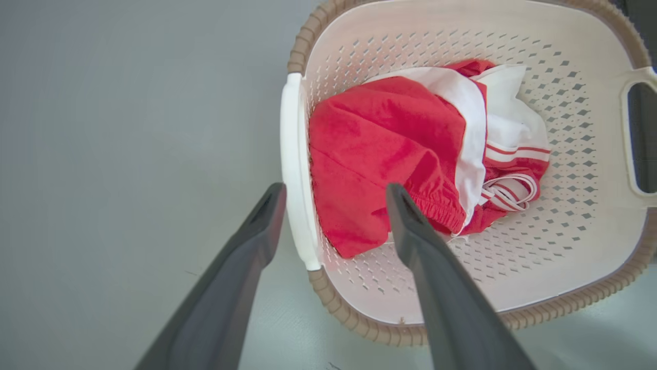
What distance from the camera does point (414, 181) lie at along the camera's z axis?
19.7 cm

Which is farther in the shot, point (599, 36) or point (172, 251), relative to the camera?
point (172, 251)

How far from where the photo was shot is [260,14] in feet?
0.851

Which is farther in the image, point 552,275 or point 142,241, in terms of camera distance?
point 142,241

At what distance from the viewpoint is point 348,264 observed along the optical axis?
0.649 feet

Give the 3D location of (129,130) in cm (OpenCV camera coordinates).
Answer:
(-20.4, -4.7, 25.0)

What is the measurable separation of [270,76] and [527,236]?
29.4 centimetres

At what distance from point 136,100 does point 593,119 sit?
1.379 feet

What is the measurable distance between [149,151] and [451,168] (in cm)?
29.2

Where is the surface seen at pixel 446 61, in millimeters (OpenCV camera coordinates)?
(106, -104, 223)

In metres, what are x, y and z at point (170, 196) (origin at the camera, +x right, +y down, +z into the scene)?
(-0.161, 0.020, 0.252)

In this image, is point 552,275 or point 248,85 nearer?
point 552,275

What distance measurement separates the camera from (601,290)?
14.3 centimetres

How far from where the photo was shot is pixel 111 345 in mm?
241

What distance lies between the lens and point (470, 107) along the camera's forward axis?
0.640ft

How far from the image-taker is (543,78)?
21.7cm

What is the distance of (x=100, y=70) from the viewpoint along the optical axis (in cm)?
24.8

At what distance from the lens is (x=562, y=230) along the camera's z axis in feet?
0.672

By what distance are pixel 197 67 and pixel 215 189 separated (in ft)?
0.422

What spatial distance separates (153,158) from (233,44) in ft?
0.470

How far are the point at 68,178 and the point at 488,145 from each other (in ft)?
1.370
